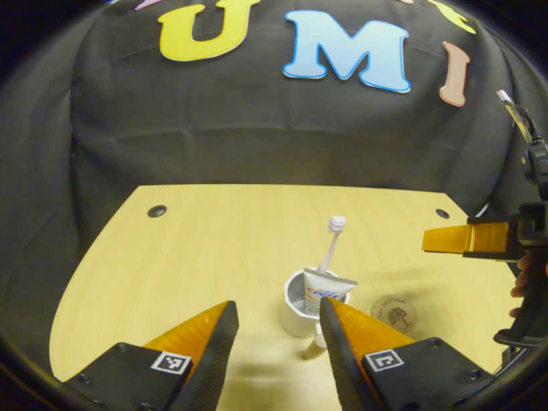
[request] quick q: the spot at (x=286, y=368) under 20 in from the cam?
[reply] yes
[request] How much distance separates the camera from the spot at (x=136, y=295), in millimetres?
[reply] About 310 mm.
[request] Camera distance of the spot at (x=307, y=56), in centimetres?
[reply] Somewhere near 48.6 cm.
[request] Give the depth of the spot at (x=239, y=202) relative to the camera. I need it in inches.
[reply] Around 24.1 in.
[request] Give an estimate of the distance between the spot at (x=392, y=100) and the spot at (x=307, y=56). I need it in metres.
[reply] I get 0.309 m.
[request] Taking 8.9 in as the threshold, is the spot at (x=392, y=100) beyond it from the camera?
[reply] yes
